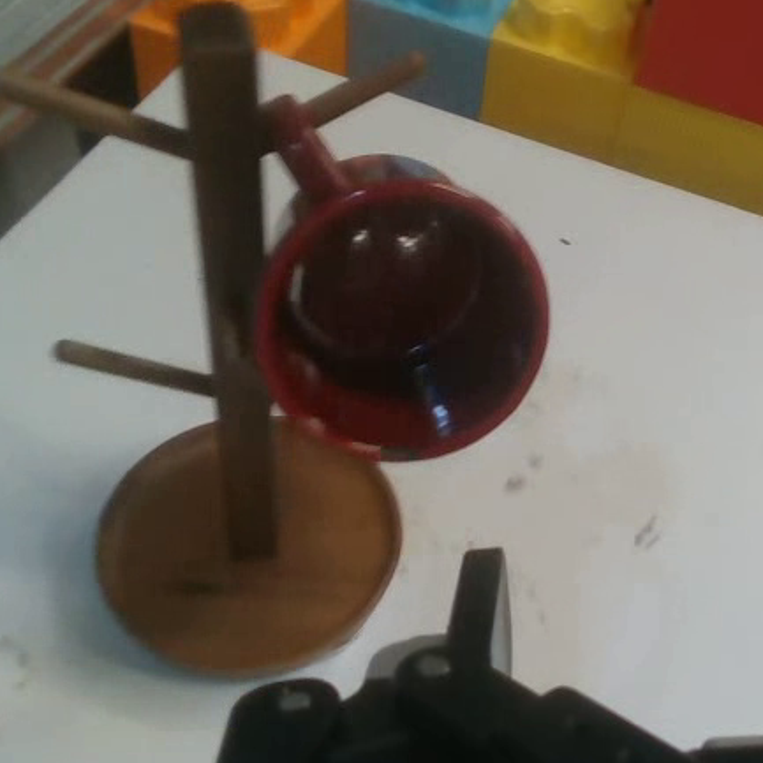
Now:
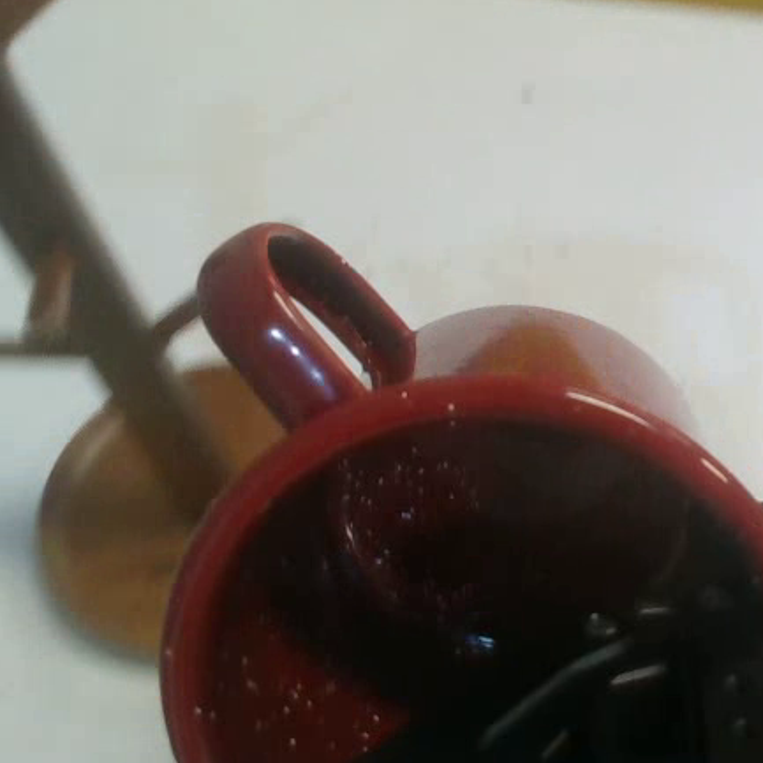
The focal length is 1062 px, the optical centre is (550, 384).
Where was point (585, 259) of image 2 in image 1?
[592, 394]
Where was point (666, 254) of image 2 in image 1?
[660, 403]
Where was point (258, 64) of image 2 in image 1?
hidden
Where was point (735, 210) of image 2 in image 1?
[722, 377]
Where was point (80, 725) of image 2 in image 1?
[104, 709]
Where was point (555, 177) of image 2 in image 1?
[577, 320]
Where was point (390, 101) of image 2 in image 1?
hidden
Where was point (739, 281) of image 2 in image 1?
[717, 436]
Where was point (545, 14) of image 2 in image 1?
[587, 185]
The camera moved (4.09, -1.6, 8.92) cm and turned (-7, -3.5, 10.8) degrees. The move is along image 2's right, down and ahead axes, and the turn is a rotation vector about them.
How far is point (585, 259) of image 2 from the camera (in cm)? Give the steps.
Same point in image 1: (592, 394)
Lens distortion: small
Corrected for the turn = (592, 394) rotated by (7, 3.5, -10.8) degrees = (646, 250)
Disparity in x = 646 - 585 = 61 px
Pixels from centre = 646 - 550 = 96 px
Depth = (focal length * move right - pixels from centre * move ahead) / disparity = (1062 * 4.09 - 96 * 8.92) / 61 = (4343.58 - 856.32) / 61 = 3487.26 / 61 = 57.2 cm
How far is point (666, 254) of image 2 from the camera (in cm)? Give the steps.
Same point in image 1: (660, 403)
Lens distortion: small
Corrected for the turn = (660, 403) rotated by (7, 3.5, -10.8) degrees = (716, 246)
Disparity in x = 716 - 666 = 50 px
Pixels from centre = 716 - 550 = 166 px
Depth = (focal length * move right - pixels from centre * move ahead) / disparity = (1062 * 4.09 - 166 * 8.92) / 50 = (4343.58 - 1480.72) / 50 = 2862.86 / 50 = 57.3 cm
